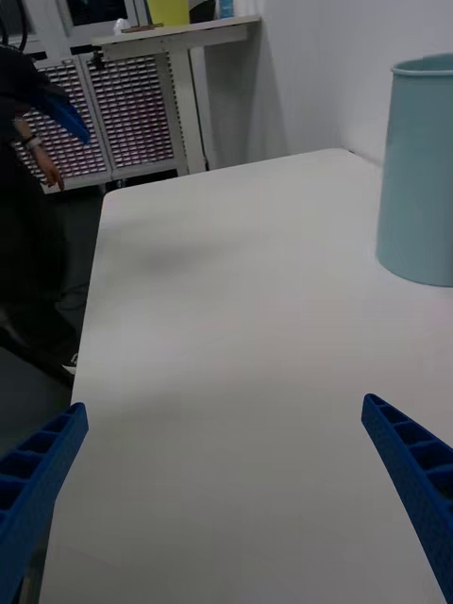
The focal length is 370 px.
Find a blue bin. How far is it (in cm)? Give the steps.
Position in the image: (415, 221)
Opposite edges: (415, 59), (415, 280)
Apparent size = 280 - 59 = 221 px
True size: about 25.5 cm
Distance = focal length * true size / apparent size = 370 * 25.5 / 221 = 42.7 cm
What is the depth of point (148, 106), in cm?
342.0
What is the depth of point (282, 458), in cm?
29.1
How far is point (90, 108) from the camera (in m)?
3.357
